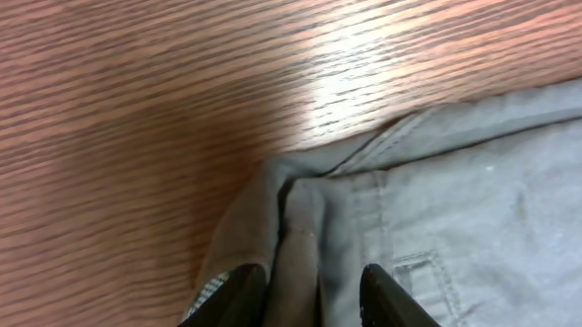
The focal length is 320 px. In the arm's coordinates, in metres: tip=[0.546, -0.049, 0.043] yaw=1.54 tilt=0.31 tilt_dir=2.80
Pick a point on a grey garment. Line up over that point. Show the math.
Grey garment: at (473, 197)
Where the gripper would land: (306, 240)
Error right in the picture ≈ 0.078 m
Error up in the picture ≈ 0.010 m
Picture right, in the arm's axes = (cos(yaw), sin(yaw)) = (cos(1.54), sin(1.54)) = (0.031, 1.000)
Picture up, in the arm's axes = (-sin(yaw), cos(yaw)) = (-1.000, 0.031)
Move = error right · picture right + error up · picture up = 0.078 · (0.031, 1.000) + 0.010 · (-1.000, 0.031) = (-0.008, 0.078) m
Target = tip + move = (0.546, -0.049) + (-0.008, 0.078) = (0.538, 0.029) m
Length of the move = √((-0.008)² + 0.078²) = 0.078 m
Lined up to begin with (within 0.02 m)? 0.078 ≥ 0.02, so no
